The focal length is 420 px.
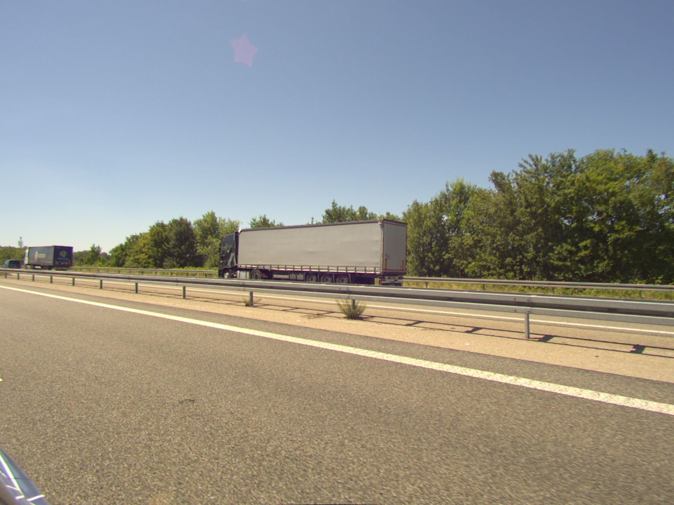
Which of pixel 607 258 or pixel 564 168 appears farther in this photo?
pixel 564 168

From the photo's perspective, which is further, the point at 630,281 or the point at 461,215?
the point at 461,215

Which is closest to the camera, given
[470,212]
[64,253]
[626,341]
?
[626,341]

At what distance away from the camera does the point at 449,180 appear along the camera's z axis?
1425 inches

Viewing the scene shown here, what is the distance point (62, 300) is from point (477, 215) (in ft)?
86.5

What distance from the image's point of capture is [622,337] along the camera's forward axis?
7.23 metres

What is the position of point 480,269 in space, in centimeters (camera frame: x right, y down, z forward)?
(1043, 117, 3067)

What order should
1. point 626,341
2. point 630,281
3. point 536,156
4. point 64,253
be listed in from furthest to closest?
1. point 64,253
2. point 536,156
3. point 630,281
4. point 626,341

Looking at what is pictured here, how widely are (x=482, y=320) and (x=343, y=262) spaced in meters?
16.4

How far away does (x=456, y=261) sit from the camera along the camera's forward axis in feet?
106

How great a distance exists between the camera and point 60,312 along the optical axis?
11.2 m

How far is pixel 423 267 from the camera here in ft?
77.0

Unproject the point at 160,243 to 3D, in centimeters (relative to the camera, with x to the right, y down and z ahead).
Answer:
(-2676, -128, 6361)

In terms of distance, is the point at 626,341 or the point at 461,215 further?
the point at 461,215

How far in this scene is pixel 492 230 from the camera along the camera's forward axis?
29.0 metres

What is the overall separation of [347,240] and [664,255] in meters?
18.8

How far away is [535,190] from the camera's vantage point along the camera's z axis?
1064 inches

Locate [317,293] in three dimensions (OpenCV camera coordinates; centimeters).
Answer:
(-47, 97, 1033)

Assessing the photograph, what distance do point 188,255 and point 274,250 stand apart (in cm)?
3653

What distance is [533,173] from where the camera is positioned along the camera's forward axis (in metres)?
26.5

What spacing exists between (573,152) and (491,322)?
2298cm

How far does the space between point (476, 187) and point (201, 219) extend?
44.9m

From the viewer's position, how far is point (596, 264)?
2492cm
